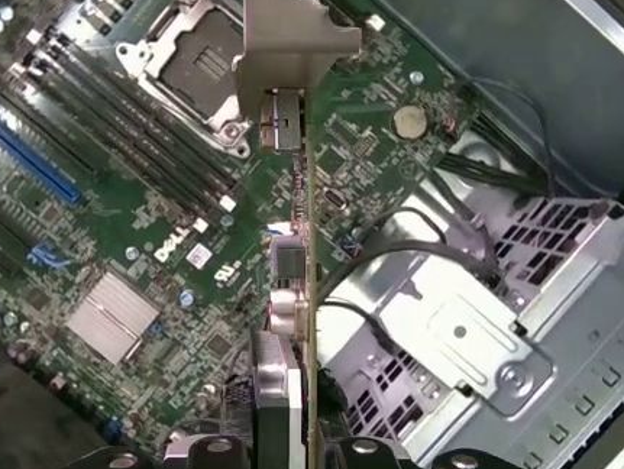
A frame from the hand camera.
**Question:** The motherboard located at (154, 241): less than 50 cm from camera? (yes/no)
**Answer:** Yes.

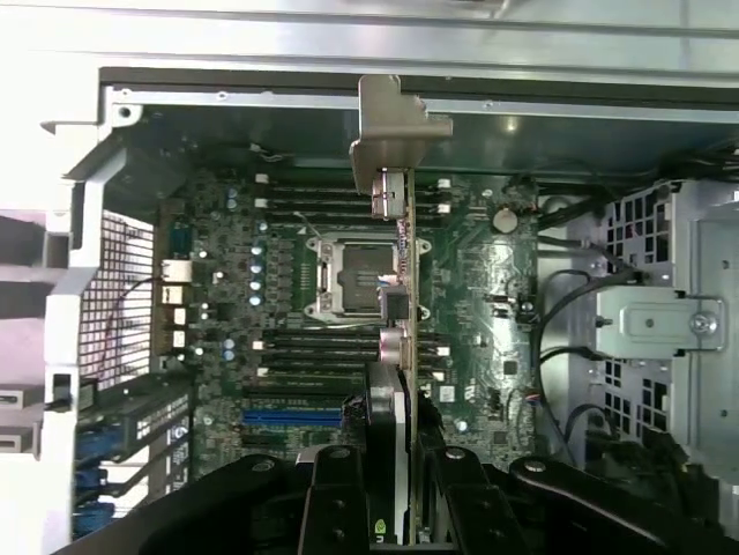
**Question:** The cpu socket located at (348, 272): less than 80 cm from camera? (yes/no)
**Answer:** Yes.

